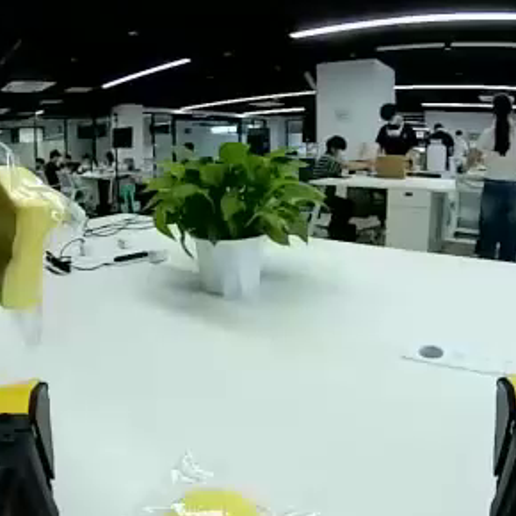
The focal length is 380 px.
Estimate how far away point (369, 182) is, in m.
3.33
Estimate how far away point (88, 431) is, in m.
0.35
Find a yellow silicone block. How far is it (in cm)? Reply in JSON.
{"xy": [18, 214], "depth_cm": 20.3}
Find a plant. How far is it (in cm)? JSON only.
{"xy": [244, 196], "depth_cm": 73.6}
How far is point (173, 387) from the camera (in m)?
0.47
